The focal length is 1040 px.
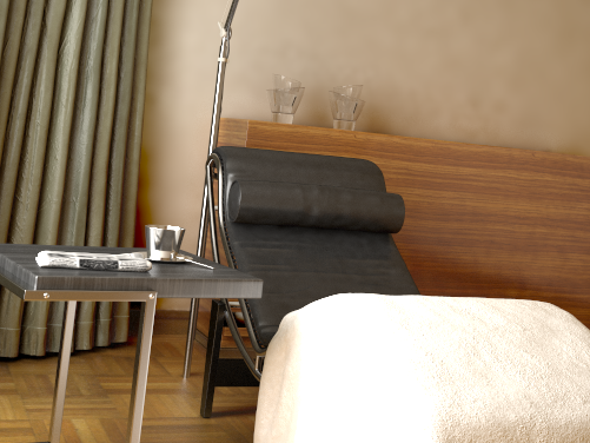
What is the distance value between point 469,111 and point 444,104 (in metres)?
0.13

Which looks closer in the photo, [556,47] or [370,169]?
[370,169]

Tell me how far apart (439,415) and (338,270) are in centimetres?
125

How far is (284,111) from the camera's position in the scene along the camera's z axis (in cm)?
411

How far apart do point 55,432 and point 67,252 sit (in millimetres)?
573

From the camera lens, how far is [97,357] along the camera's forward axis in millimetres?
3871

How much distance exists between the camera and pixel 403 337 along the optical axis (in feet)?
7.21

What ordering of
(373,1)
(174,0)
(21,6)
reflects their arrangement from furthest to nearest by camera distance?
(373,1) > (174,0) > (21,6)

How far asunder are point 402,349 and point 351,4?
2637 millimetres

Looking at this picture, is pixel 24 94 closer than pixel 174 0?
Yes

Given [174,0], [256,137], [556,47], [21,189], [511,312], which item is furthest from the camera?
[556,47]

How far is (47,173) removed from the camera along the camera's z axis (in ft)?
12.1

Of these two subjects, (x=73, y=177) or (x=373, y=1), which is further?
(x=373, y=1)

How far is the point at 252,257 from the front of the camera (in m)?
3.15

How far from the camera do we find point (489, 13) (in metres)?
4.73

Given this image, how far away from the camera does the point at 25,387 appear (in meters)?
3.39

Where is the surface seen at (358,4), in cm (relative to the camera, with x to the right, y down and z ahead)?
(28, -95, 451)

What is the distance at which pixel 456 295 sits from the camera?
4.33 m

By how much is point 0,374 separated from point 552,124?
9.01 feet

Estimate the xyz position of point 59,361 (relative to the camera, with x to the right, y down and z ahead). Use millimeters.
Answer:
(-592, 346, 2775)

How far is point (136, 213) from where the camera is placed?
13.3 feet

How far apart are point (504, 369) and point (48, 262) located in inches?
39.0

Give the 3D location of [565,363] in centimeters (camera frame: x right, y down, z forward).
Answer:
(58, 30, 224)
